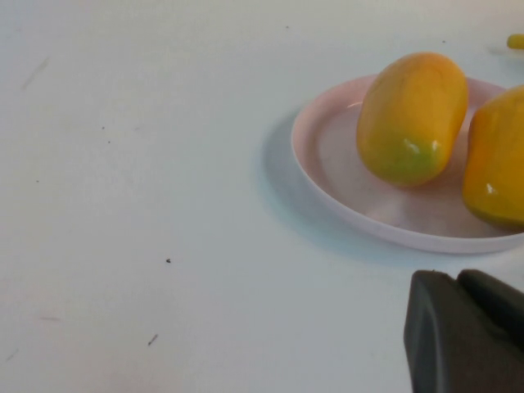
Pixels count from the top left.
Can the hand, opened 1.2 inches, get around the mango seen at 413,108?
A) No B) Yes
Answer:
A
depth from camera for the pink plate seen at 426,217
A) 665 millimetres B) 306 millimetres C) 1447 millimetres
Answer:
B
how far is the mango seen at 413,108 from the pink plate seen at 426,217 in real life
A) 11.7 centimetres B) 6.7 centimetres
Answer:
B
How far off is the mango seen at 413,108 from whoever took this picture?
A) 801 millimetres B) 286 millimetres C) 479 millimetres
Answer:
B
